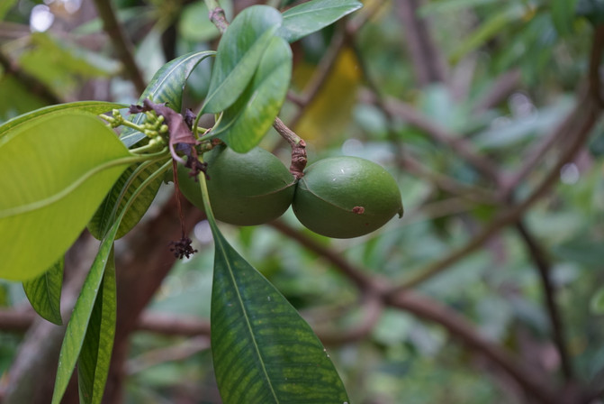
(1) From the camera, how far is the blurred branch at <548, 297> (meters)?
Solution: Approx. 0.854 m
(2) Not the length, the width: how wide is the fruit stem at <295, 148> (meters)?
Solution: Approx. 0.006 m
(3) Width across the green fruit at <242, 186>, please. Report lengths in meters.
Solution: Approx. 0.028 m
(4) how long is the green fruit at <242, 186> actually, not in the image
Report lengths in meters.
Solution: Approx. 0.044 m
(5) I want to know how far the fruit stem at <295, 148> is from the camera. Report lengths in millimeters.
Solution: Approx. 356 mm
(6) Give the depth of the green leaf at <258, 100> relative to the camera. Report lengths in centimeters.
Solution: Approx. 30.6 cm
